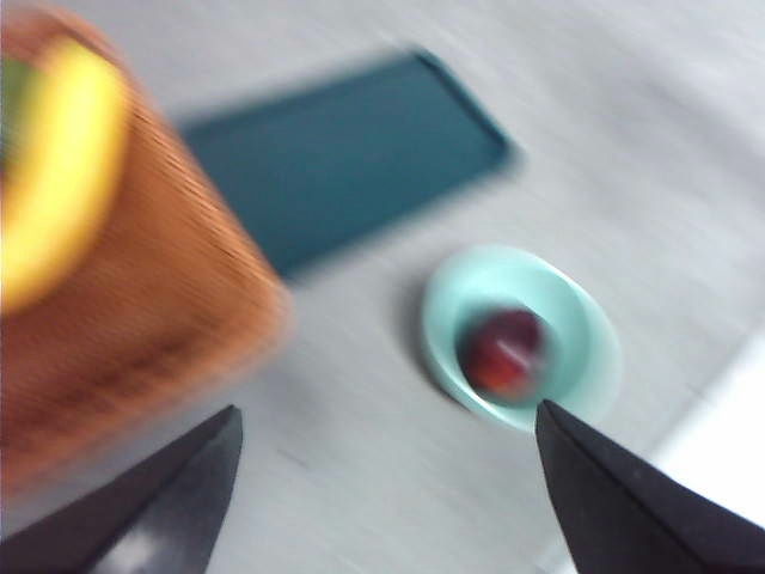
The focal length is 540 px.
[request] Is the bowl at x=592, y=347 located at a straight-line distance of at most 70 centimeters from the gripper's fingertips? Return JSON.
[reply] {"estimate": true}
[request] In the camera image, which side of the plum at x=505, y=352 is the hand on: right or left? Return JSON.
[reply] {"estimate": "left"}
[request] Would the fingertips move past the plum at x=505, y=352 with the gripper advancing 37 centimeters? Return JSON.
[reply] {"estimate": true}
